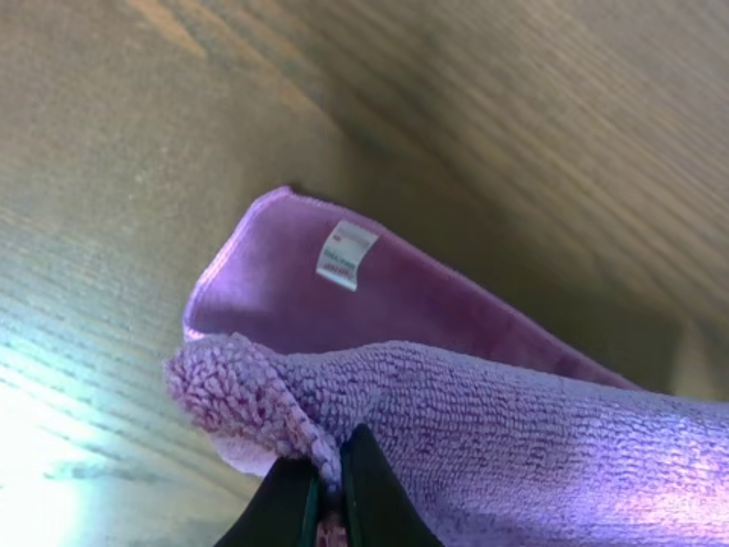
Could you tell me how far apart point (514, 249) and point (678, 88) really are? roughly 16.3 centimeters
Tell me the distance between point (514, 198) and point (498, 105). My estimate is 5.2 centimeters.
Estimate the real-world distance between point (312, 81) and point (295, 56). About 1.4 centimeters apart.
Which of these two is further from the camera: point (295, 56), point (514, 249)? Farther: point (514, 249)
